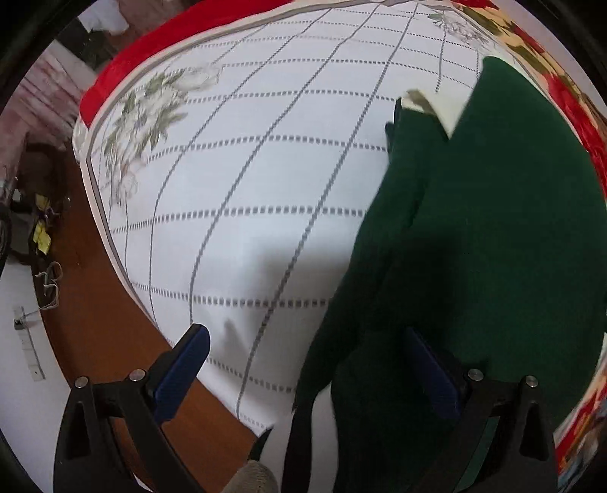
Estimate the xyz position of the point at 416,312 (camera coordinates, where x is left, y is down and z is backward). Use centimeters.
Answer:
(-5.6, 3.0, -10.7)

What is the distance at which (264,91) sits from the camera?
169 millimetres

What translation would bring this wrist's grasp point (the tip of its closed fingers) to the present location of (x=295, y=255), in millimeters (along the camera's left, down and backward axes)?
(9, -34, -24)

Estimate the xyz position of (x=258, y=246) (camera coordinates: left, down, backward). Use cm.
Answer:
(3.5, -0.5, -15.6)

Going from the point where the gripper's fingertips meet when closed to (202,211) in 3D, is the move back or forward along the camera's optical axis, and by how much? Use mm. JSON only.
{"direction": "forward", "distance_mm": 30}

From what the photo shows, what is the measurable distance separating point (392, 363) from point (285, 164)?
14.7cm

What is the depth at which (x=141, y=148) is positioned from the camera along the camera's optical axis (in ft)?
0.556

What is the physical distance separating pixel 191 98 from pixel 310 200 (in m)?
0.172

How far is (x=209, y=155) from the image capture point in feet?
0.534

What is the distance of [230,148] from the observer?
0.163 m

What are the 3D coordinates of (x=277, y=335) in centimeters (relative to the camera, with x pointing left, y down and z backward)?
(2.2, 5.7, -15.2)

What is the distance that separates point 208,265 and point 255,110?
0.135 metres

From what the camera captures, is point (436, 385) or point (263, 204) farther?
point (263, 204)

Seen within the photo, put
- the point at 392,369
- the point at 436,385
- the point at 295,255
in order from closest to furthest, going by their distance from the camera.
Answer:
the point at 436,385, the point at 392,369, the point at 295,255

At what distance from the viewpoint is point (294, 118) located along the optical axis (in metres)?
0.163

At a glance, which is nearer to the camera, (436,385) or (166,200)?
(436,385)

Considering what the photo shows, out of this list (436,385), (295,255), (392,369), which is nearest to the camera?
(436,385)

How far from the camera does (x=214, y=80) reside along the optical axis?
0.176 m

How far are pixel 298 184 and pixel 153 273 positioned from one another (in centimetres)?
15.3

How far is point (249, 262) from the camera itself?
15.6 cm

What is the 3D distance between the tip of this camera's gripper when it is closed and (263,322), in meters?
0.041

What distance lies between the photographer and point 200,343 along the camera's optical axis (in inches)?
3.82

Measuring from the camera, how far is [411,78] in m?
0.164

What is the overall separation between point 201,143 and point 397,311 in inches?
7.59

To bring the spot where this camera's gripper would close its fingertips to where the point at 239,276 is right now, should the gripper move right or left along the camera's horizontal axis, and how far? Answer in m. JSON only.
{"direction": "left", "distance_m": 0.048}

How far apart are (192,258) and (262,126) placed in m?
0.119

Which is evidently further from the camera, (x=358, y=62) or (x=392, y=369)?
(x=358, y=62)
